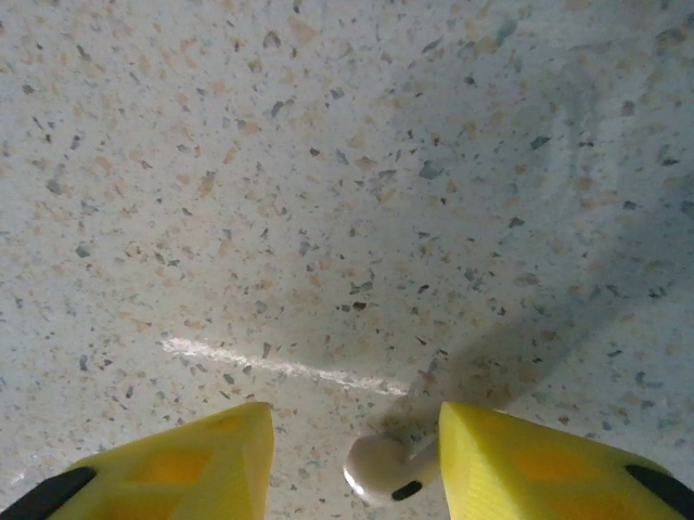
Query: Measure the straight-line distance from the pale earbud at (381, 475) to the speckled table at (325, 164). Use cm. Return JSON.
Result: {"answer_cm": 7.0}
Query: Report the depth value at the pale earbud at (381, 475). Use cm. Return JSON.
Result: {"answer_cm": 9.6}
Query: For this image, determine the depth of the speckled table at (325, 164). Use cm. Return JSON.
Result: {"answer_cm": 8.8}
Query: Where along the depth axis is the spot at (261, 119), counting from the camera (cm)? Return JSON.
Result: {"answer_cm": 8.8}
